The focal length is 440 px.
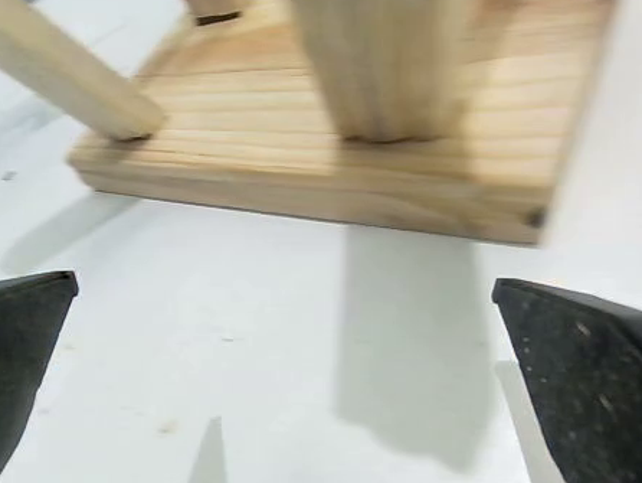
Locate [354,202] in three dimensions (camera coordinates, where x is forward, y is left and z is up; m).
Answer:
(0.150, -0.011, 0.013)

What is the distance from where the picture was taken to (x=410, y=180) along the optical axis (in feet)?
0.44

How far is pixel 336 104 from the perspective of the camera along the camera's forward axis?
0.14 metres

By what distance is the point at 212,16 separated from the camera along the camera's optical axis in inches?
10.63

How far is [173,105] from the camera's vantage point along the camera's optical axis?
221mm

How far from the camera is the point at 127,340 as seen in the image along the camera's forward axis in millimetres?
159

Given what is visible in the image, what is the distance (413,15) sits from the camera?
0.357ft

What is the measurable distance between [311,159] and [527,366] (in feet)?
0.32

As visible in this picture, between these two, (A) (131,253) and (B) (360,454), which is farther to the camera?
(A) (131,253)

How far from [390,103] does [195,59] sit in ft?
0.52

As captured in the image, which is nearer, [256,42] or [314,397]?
[314,397]

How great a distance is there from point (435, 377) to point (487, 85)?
0.09m

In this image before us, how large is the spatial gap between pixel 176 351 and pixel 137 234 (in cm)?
7.1

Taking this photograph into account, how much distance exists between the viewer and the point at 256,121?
18.4 centimetres

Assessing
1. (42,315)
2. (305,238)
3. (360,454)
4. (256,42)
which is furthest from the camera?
(256,42)

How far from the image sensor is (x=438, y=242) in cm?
13.6

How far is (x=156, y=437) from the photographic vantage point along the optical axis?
0.13 metres

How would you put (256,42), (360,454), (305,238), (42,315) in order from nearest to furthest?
(42,315), (360,454), (305,238), (256,42)

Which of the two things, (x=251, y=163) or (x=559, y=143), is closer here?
(x=559, y=143)

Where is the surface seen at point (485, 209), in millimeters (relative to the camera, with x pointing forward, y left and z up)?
(129, -47, 9)

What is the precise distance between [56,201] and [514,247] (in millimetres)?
240

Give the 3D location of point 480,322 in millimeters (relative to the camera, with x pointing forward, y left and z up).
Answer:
(119, -42, -21)

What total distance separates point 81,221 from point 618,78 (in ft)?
0.77
